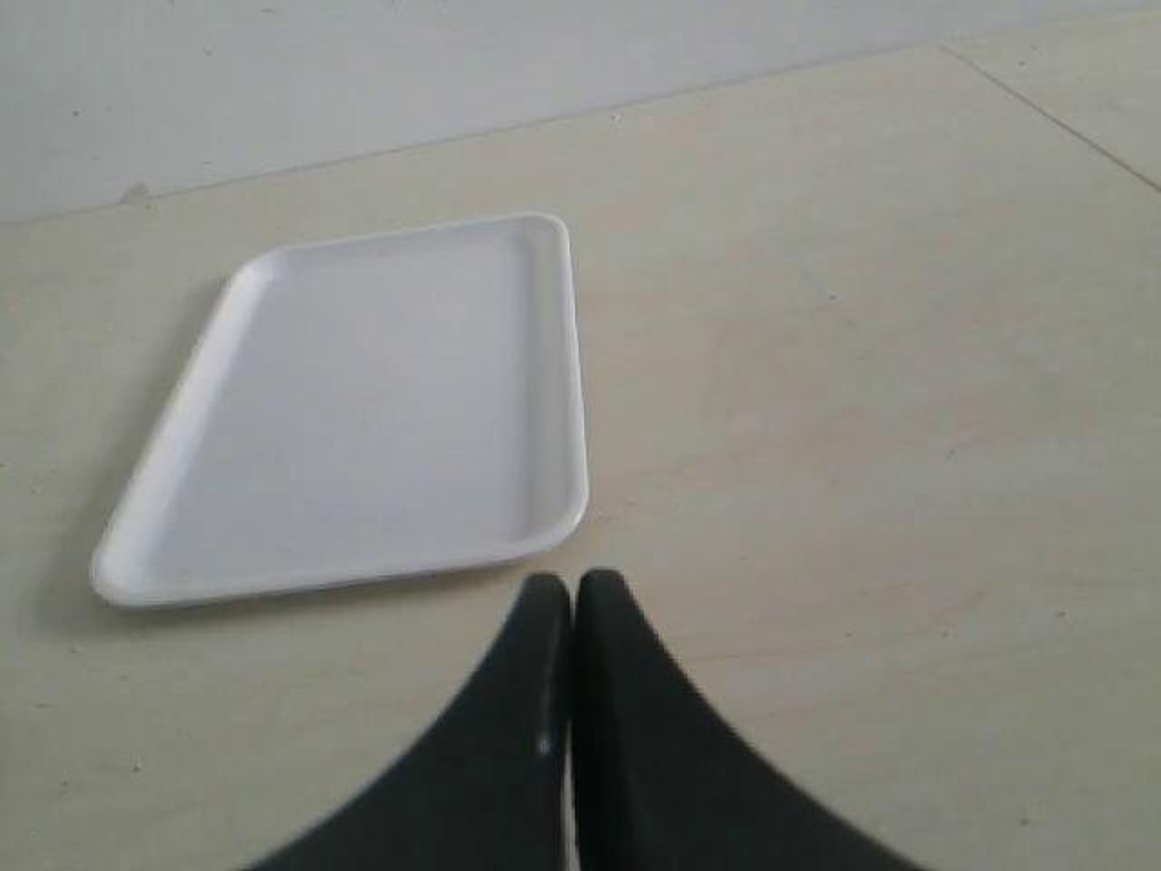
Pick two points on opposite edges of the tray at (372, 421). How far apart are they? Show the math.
Actual span ≈ 19.4 cm
Opposite edges: (153, 436), (579, 380)
Span in pixels = √((579 - 153)² + (436 - 380)²) = 430 px
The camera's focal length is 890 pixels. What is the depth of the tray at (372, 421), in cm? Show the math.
Depth = focal length · actual span / span in pixels = 890 · 19.4 / 430 = 40.2 cm
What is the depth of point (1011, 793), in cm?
24.7
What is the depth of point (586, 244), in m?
0.51
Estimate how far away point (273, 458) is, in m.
0.40
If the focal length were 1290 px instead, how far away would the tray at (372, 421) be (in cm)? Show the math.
Depth = focal length · actual span / span in pixels = 1290 · 19.4 / 430 = 58.2 cm
